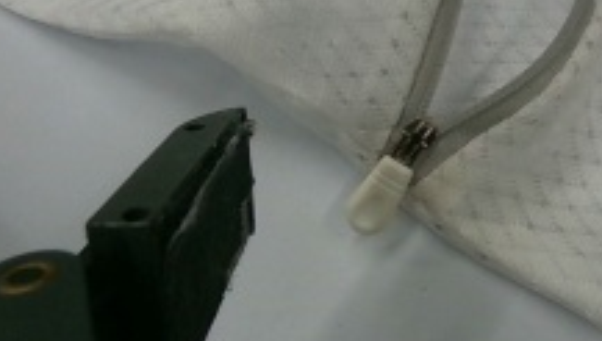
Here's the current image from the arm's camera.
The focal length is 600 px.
| pixel (511, 281) z distance from camera | 5.5 inches |
| range to pixel (220, 223) | 3.5 inches |
| pixel (531, 151) depth value | 5.9 inches |
| additional distance pixel (253, 261) beyond pixel (65, 339) | 3.9 inches |
| pixel (220, 223)–pixel (511, 281) distance | 3.2 inches |
